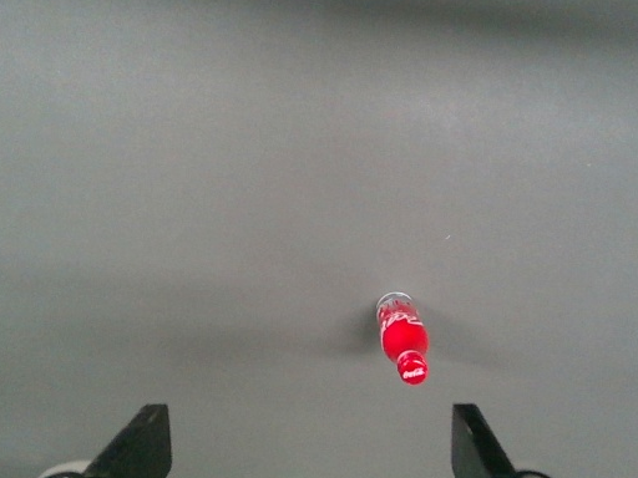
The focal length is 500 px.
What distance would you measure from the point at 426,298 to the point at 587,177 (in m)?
0.24

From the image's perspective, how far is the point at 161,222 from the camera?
2.053ft

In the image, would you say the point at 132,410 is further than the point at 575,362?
Yes

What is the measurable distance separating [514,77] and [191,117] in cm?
38.4

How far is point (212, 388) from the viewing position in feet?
2.20

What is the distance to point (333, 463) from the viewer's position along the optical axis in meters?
0.70

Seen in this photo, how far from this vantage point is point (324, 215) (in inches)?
24.32

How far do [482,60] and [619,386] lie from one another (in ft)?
1.54

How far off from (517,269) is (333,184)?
0.26 metres

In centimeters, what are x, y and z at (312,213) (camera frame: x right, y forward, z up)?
(-0.8, 61.8, 3.2)

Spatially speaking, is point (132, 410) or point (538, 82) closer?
point (538, 82)

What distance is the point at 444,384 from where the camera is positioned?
2.159 ft

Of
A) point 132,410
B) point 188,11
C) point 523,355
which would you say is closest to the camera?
point 188,11

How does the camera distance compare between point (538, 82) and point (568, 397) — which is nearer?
point (538, 82)

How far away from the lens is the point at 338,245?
0.62 m

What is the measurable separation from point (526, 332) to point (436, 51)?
37.3 cm

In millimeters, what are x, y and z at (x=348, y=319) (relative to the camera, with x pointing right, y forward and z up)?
(38, 641, -104)

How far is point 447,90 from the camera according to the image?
1.913ft

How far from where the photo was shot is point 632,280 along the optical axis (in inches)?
24.40

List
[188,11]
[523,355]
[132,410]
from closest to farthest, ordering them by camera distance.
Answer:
1. [188,11]
2. [523,355]
3. [132,410]

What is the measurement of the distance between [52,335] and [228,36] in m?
0.44

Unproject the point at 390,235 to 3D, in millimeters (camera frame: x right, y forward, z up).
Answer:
(90, 620, 4)

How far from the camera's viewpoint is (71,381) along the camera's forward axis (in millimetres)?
681
